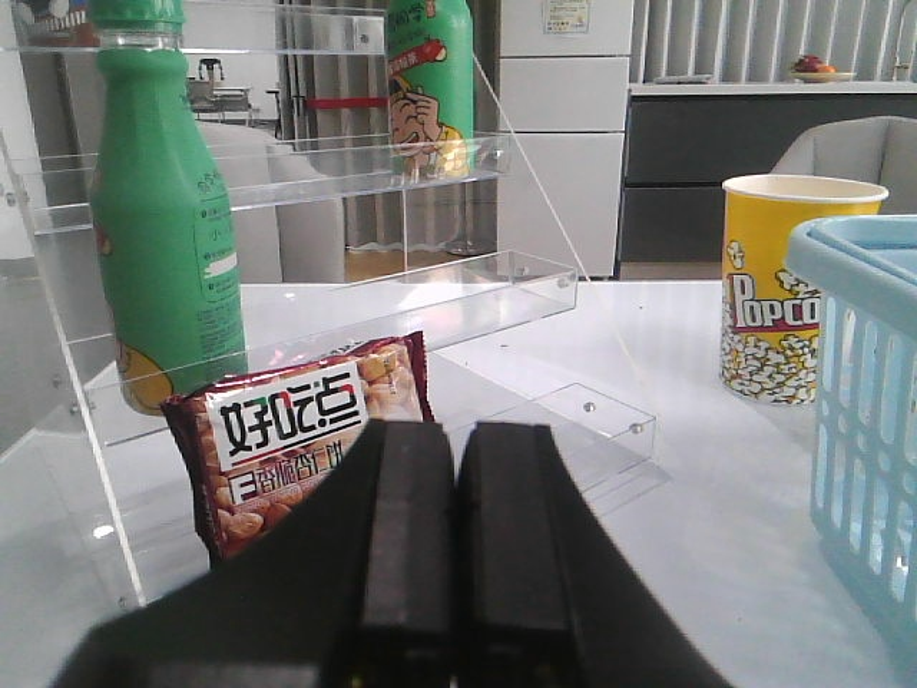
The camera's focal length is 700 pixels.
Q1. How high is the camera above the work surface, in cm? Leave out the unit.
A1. 27

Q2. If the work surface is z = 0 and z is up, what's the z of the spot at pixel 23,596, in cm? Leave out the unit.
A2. 0

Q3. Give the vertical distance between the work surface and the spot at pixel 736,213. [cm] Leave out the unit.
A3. 16

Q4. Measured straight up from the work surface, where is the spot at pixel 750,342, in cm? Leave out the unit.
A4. 5

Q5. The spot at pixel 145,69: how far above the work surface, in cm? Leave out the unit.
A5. 27

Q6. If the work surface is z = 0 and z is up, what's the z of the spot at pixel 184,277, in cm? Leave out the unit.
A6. 18

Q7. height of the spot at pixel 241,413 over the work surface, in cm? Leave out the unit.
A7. 12

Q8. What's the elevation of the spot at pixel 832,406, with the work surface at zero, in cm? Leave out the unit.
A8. 10

